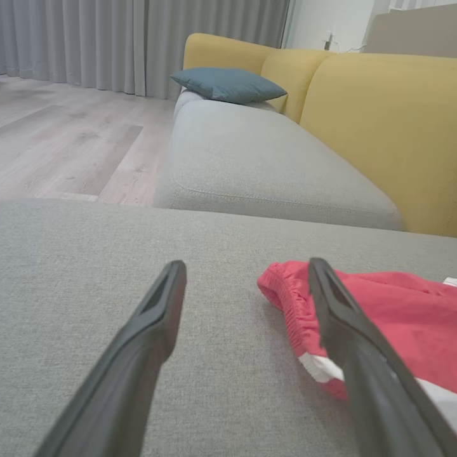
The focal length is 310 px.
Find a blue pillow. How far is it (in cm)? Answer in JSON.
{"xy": [223, 84], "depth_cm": 156.4}
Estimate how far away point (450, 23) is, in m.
1.086
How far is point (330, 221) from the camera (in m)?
0.672
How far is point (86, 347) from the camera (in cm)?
22.2
